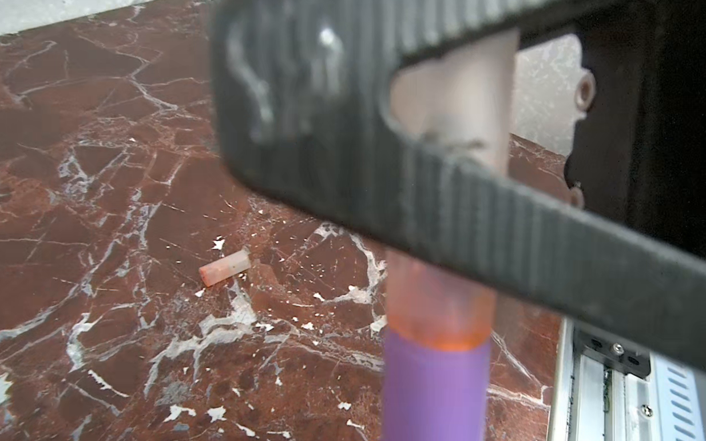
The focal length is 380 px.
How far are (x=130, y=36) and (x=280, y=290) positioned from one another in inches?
17.95

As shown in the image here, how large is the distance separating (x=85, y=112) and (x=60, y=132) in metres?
0.04

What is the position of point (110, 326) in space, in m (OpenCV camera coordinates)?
(-0.165, 0.072, 0.301)

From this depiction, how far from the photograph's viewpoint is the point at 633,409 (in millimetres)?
274

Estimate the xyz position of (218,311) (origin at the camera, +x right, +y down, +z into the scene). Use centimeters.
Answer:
(-10.0, 6.7, 31.7)

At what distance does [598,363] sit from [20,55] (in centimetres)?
69.3

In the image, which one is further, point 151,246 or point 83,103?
point 83,103

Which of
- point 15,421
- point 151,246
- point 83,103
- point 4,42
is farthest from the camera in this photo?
point 4,42

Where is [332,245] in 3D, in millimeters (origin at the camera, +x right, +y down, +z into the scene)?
(-17, 24, 376)

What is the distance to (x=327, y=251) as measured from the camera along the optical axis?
0.37 m

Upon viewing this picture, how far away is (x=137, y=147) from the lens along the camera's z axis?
444 mm

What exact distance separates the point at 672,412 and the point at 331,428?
11.28 inches

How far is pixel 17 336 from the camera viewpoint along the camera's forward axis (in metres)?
0.29

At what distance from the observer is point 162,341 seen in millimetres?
295

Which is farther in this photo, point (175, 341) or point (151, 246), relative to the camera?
point (151, 246)

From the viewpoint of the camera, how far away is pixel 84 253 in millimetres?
344

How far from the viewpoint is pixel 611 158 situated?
64 millimetres

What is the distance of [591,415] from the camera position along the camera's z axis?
27.2 centimetres

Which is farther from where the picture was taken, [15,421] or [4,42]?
[4,42]

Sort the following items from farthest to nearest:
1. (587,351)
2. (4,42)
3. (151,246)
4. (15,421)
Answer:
1. (4,42)
2. (151,246)
3. (587,351)
4. (15,421)

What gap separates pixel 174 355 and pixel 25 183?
0.22 m

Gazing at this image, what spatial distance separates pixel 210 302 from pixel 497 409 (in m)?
0.24

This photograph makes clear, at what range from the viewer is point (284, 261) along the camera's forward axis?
35.7 cm
